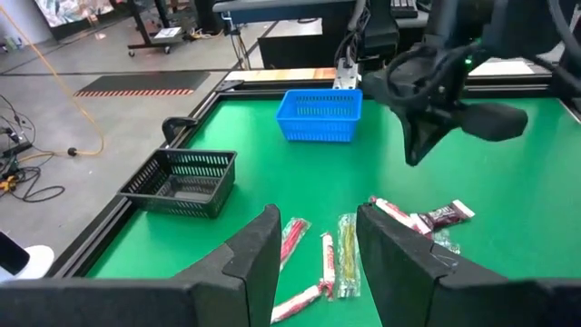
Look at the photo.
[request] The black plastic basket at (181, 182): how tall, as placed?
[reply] About 2.1 in
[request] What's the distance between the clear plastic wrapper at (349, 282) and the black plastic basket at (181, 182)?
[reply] About 12.8 in
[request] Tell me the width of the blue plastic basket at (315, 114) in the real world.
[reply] About 6.2 in
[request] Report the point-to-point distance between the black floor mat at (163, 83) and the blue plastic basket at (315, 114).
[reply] About 120.3 in
